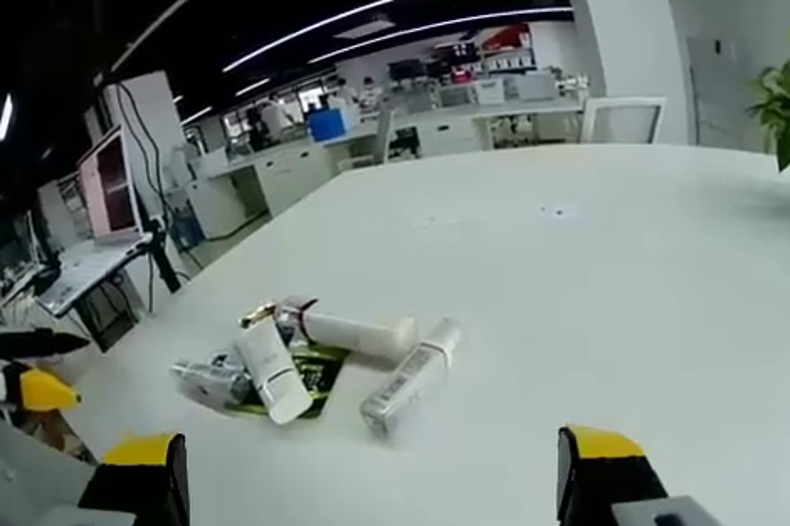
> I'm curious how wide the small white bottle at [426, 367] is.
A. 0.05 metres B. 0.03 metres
B.
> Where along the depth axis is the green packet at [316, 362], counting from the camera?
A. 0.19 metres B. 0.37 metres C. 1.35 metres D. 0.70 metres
B.
